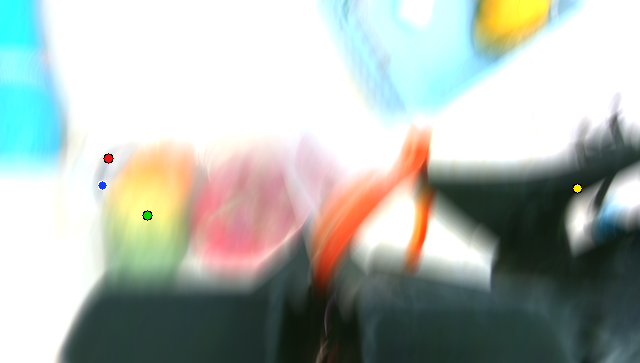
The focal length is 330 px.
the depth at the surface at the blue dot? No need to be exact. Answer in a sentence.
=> The surface at the blue dot appears at a camera distance of 268 mm.
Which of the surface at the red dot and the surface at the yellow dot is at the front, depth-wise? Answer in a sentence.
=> Between the surface at the red dot and the surface at the yellow dot, the one closer to the camera is the surface at the yellow dot.
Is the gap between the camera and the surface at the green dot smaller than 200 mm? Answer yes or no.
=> no
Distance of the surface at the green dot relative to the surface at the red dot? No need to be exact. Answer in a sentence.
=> Between the surface at the red dot and the surface at the green dot, the distance is 63 mm.
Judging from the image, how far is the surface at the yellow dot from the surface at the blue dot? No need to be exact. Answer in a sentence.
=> The Euclidean distance from the surface at the yellow dot to the surface at the blue dot measures 334 mm.
